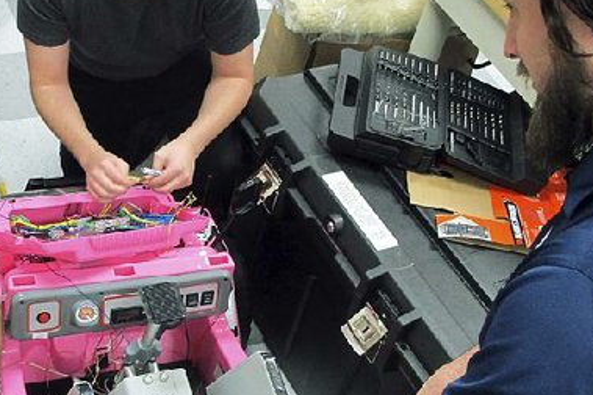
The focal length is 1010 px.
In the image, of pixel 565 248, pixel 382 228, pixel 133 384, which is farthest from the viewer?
pixel 382 228

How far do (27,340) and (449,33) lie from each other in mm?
1470

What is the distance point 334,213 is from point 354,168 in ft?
0.48

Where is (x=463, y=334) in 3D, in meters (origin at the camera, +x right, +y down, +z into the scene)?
(0.31, 0.26, 1.92)

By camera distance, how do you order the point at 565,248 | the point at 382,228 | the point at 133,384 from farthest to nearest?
1. the point at 382,228
2. the point at 133,384
3. the point at 565,248

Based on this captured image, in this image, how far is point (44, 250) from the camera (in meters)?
1.83

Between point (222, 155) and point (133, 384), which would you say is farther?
point (222, 155)

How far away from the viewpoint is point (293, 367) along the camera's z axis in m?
2.35

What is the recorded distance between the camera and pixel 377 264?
6.60 ft

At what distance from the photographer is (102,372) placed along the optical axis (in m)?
2.04

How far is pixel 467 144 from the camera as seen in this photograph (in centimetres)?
225

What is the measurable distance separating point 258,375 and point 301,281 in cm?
53

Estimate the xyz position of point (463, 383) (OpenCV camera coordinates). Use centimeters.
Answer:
(15, 17, 92)

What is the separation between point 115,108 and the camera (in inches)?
94.5

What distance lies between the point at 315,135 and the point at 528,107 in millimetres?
552

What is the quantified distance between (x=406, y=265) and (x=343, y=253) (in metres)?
0.14

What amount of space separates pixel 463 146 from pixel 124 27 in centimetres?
79

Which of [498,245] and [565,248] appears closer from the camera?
[565,248]

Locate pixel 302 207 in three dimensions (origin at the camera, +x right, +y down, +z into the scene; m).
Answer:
(0.01, 0.02, 2.17)

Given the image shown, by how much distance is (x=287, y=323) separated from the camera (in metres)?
2.33

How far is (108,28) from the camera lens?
2.17 m

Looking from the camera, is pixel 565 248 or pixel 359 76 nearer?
pixel 565 248

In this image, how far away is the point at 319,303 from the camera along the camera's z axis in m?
2.20
